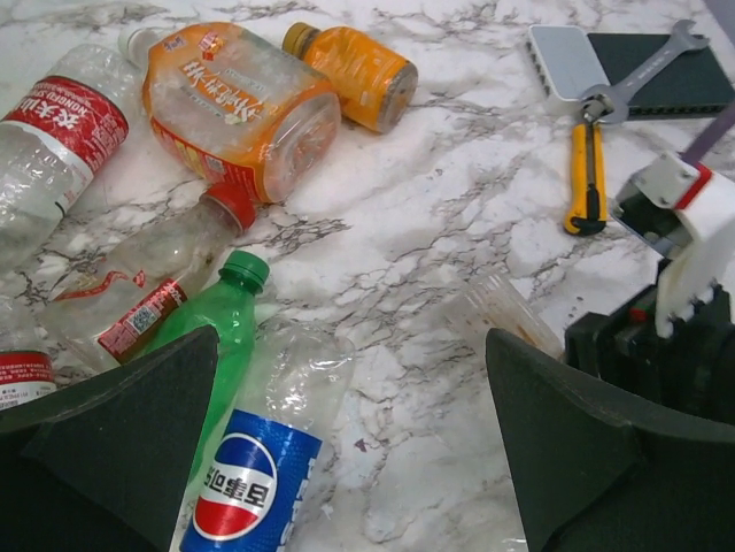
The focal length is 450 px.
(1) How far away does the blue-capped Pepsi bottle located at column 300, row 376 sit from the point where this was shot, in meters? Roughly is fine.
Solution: Looks like 0.26m.
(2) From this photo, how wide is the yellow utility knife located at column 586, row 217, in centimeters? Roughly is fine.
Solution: roughly 3cm
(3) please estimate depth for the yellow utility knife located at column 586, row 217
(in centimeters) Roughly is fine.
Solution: Approximately 40cm.
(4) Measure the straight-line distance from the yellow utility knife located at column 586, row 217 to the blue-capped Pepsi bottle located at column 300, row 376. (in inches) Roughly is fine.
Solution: ~12in
